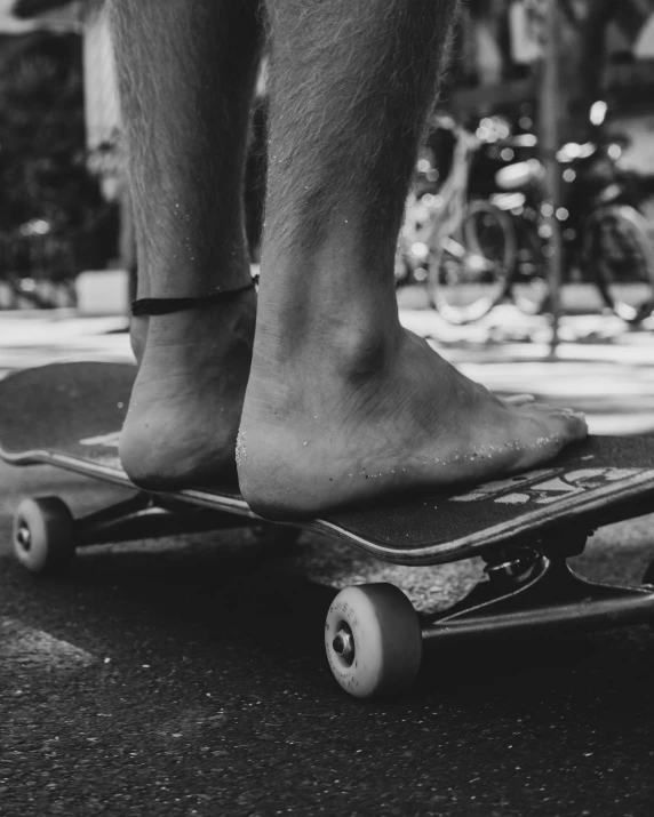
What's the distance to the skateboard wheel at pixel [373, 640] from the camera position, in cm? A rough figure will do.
99 centimetres
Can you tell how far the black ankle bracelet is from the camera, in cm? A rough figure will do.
119 centimetres
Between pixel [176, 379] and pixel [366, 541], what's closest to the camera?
pixel [366, 541]
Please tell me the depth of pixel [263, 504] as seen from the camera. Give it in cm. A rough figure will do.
107 centimetres
